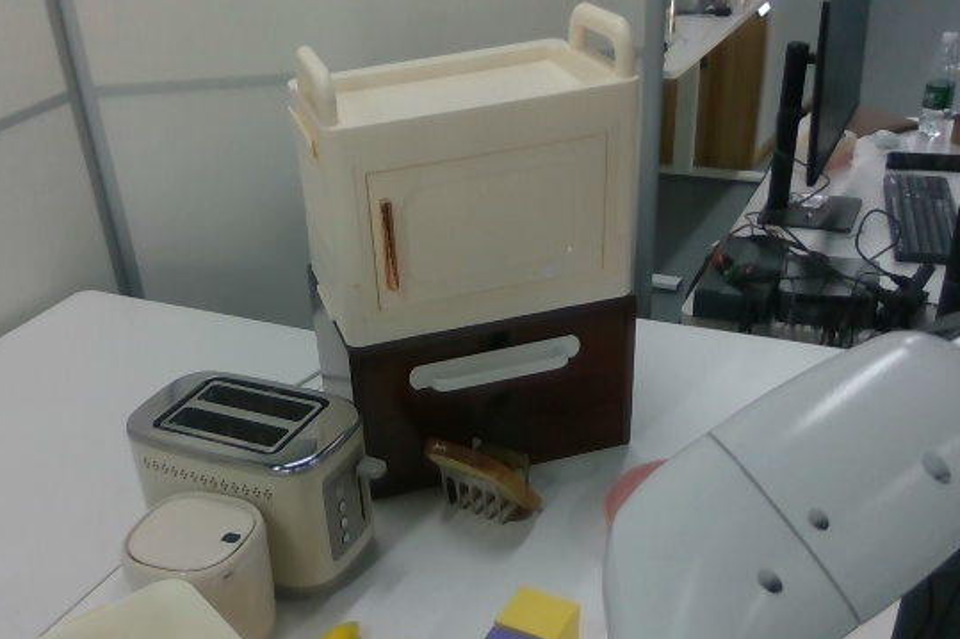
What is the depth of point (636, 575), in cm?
47.8
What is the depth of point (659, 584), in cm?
46.8
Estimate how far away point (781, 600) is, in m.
0.45
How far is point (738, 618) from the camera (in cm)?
45.1
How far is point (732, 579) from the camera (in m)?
0.46
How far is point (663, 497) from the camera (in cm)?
48.9
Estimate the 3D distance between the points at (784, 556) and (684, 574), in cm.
4.1
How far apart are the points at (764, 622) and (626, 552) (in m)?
0.07
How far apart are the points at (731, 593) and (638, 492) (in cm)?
7.3
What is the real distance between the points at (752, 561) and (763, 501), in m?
0.03
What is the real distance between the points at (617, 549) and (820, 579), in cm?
8.7
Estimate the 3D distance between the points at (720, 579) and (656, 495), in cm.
5.3
